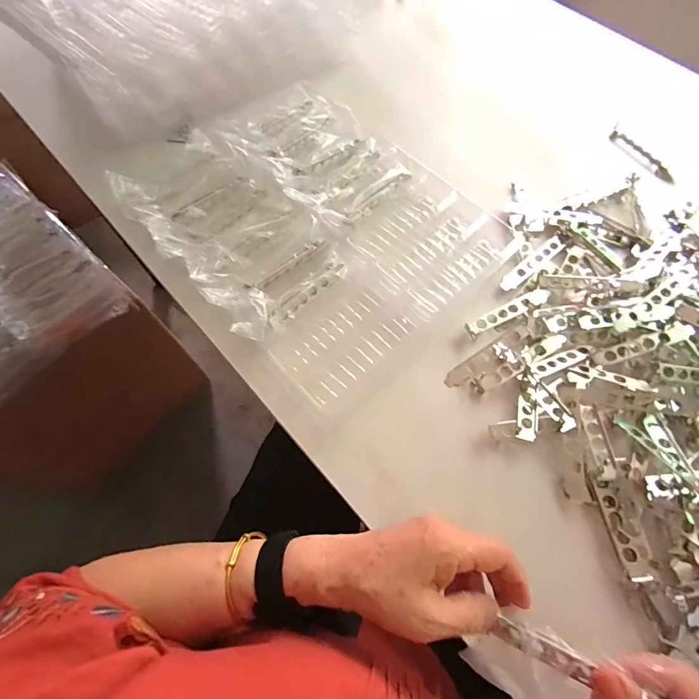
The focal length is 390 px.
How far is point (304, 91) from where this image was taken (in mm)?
591

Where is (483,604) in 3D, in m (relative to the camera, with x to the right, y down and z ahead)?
(0.095, 0.182, 0.280)

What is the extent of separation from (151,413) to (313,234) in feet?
2.473

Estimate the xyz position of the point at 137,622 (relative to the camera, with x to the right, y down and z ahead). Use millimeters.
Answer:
(-142, 183, 264)

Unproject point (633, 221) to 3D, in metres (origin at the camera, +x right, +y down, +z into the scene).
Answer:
(0.386, -0.174, 0.533)

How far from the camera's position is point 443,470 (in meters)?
0.402

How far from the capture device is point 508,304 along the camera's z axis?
18.68 inches

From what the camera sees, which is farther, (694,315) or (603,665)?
(694,315)

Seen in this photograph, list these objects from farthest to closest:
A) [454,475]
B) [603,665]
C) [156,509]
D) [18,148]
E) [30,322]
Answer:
1. [18,148]
2. [156,509]
3. [30,322]
4. [454,475]
5. [603,665]

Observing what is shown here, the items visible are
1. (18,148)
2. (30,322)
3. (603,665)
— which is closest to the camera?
(603,665)

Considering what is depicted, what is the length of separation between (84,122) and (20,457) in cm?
65.4

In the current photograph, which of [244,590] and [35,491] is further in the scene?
[35,491]

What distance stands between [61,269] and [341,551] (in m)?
0.707

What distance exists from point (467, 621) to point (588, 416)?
253 mm

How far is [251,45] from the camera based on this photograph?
569 mm

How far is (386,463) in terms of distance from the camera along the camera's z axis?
399 millimetres

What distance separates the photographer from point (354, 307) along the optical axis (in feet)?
1.557

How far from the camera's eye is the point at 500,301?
48.3 centimetres

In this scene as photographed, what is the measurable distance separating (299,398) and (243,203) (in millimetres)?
284

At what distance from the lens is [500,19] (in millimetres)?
739

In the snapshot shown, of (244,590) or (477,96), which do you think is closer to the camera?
(244,590)

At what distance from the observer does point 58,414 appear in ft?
2.629

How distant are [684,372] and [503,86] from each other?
545 millimetres
